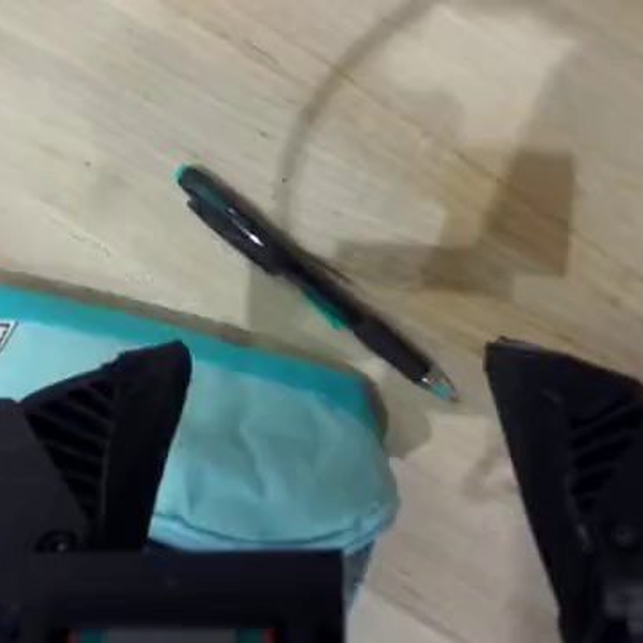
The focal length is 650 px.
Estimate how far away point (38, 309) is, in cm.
27.9
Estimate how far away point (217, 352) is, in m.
0.27
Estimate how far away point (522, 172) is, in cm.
23.7
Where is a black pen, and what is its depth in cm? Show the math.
Pixel: (215, 204)
Endpoints: (177, 173), (455, 401)
Size in pixels = sqrt((455 - 177)^2 + (401 - 173)^2) = 360 px
Real size: about 14.7 cm
Depth = focal length * real size / size in pixels = 650 * 14.7 / 360 = 26.5 cm
